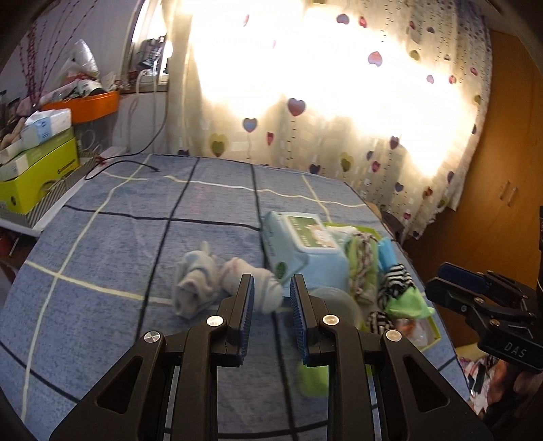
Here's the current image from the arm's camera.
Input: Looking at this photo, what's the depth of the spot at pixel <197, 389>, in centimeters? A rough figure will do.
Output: 4 cm or so.
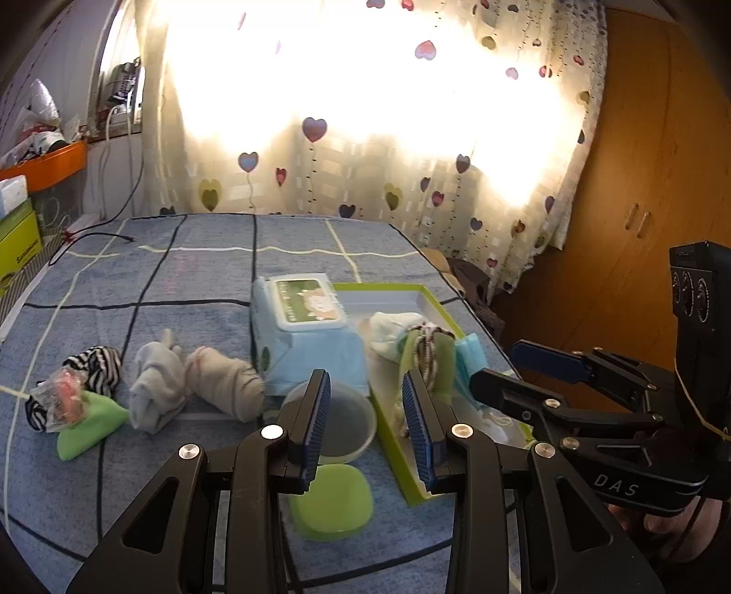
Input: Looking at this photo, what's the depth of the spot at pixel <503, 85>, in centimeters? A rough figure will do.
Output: 57 cm or so.
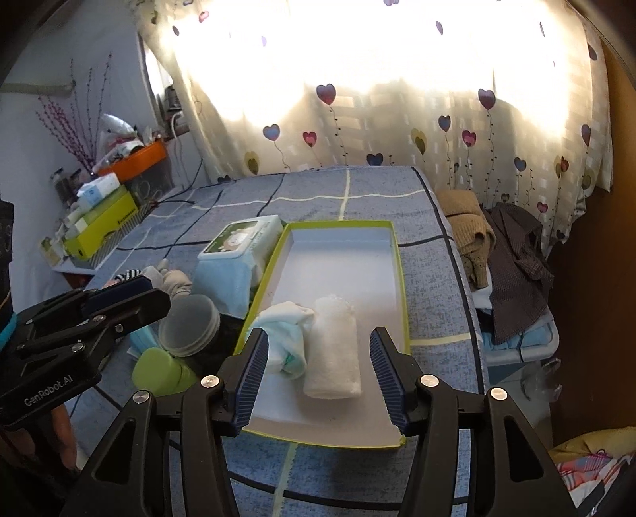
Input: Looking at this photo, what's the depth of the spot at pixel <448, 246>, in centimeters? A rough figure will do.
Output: 30 cm or so.
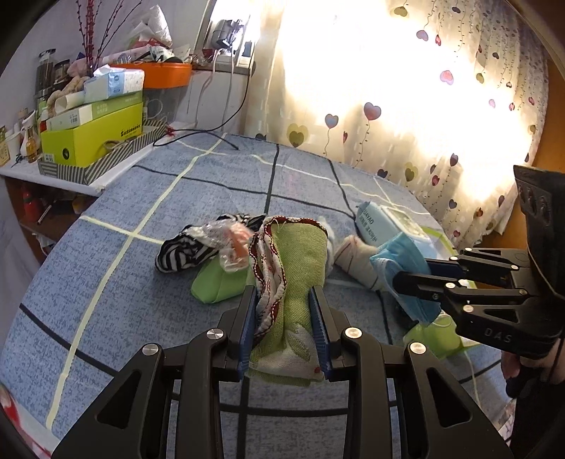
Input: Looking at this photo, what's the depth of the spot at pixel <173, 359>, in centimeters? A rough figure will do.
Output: 7 cm or so.
